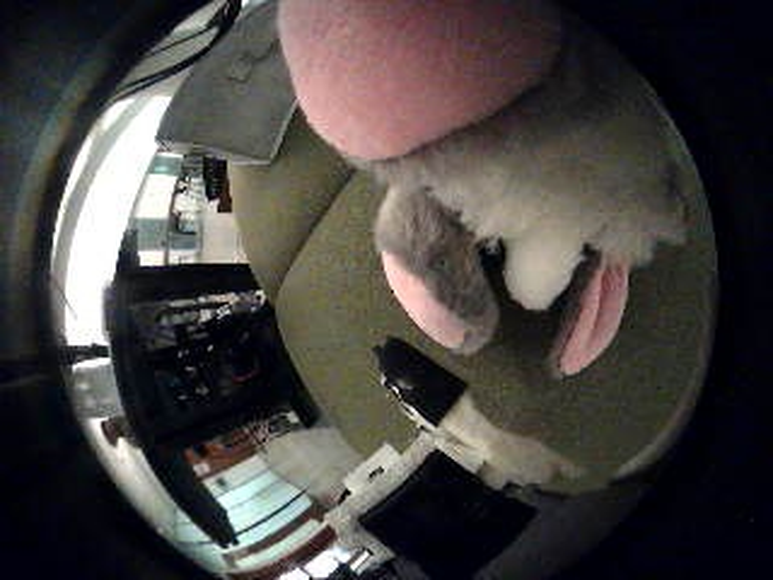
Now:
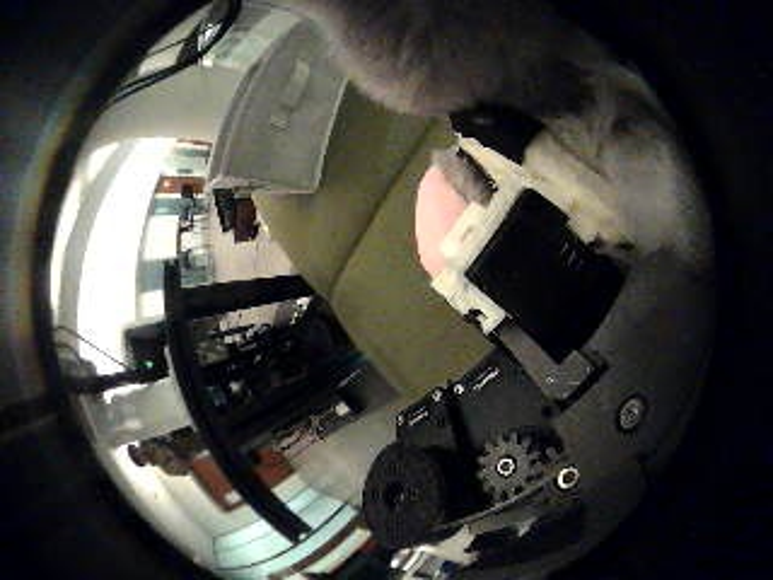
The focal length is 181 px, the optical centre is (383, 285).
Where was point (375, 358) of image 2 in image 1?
[313, 393]
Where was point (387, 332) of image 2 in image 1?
[326, 369]
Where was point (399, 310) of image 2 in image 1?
[342, 348]
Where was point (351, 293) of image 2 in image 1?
[292, 305]
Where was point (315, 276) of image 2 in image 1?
[260, 273]
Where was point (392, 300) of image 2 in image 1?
[334, 332]
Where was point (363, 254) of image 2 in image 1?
[308, 258]
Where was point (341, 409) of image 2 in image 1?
[291, 418]
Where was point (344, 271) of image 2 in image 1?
[286, 275]
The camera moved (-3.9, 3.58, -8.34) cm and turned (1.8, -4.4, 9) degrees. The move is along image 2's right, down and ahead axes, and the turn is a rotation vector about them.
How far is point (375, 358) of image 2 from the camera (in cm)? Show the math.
In image 1: (313, 393)
Lens distortion: too large to triangulate
Depth ≈ 29.5 cm
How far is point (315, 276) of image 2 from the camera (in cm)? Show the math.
In image 1: (260, 273)
Lens distortion: too large to triangulate
Depth ≈ 35.3 cm
